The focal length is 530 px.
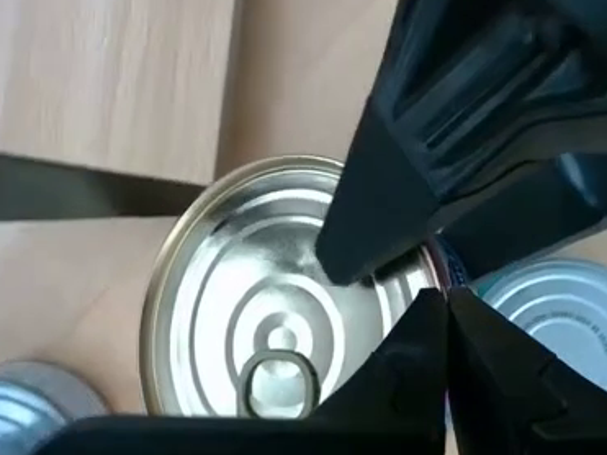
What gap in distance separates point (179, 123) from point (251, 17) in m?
0.07

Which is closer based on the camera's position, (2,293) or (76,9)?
(76,9)

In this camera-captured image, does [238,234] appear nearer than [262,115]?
Yes

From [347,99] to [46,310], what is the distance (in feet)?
0.55

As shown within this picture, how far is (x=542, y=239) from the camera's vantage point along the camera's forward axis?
0.455ft

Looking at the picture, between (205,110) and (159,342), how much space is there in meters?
0.10

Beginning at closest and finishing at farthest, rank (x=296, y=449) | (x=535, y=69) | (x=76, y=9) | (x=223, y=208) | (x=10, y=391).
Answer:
(x=296, y=449) < (x=535, y=69) < (x=223, y=208) < (x=76, y=9) < (x=10, y=391)

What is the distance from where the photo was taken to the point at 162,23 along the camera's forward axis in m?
0.21

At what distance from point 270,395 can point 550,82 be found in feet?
0.33

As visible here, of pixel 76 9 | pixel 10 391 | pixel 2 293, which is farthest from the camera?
pixel 2 293

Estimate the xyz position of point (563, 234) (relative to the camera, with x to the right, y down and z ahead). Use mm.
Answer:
(71, 2, 136)

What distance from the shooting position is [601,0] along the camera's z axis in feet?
0.21

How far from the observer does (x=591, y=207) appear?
13.3 centimetres

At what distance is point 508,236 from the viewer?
0.14 m

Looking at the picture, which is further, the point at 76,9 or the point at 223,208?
the point at 76,9

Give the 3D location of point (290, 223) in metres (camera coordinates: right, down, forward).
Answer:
(-0.003, -0.001, 0.138)

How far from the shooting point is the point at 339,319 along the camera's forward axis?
13.8cm

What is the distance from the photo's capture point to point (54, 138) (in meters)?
0.21

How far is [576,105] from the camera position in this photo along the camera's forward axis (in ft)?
0.25

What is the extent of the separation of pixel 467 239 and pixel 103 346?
0.599ft

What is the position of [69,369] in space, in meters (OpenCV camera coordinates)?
(-0.106, 0.065, 0.261)

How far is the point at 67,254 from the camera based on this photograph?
0.26 metres

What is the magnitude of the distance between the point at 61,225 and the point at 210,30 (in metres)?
0.12
